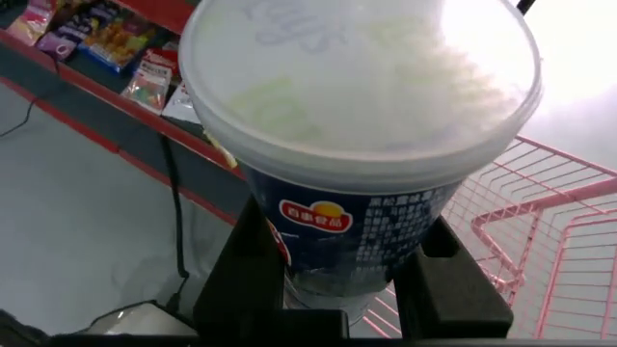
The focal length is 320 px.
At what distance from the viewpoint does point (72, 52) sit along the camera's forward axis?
33.90 inches

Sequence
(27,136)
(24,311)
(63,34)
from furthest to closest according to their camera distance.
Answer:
(27,136), (24,311), (63,34)

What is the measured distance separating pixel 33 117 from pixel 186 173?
0.782 metres

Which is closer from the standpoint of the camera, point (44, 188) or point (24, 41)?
point (24, 41)

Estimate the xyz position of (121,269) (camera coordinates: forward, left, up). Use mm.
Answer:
(1131, 660, -334)

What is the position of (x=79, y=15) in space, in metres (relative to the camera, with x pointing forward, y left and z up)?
(0.919, 0.663, 0.472)

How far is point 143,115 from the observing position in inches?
31.87

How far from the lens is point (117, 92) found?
2.687 feet

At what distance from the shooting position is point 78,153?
1280 millimetres

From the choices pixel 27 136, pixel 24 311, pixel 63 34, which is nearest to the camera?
pixel 63 34

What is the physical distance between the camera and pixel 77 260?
1.143 metres

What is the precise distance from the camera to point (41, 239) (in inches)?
46.04

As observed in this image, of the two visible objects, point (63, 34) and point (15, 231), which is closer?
point (63, 34)

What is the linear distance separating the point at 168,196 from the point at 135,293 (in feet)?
1.177

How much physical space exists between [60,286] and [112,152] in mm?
521

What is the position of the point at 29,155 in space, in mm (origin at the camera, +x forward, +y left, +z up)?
(1282, 1127, 86)

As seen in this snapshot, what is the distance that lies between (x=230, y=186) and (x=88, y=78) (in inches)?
20.94

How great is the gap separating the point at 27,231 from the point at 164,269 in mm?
552

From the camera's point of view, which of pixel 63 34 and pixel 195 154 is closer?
pixel 63 34

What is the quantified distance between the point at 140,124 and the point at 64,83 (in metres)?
0.405

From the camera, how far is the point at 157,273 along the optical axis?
1.123 m

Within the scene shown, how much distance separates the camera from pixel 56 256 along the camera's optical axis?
1147mm

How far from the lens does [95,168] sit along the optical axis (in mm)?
1260
